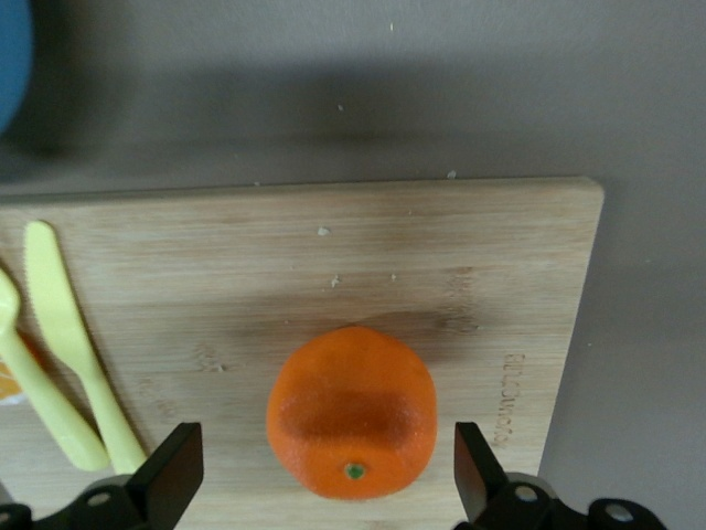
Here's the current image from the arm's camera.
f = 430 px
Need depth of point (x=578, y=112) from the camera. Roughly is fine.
17 centimetres.
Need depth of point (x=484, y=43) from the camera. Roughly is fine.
16 centimetres.
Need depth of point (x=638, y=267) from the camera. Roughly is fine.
20 centimetres.
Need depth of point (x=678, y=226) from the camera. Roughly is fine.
19 centimetres.
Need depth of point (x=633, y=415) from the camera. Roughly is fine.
24 centimetres.
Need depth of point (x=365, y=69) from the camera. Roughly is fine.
16 centimetres.
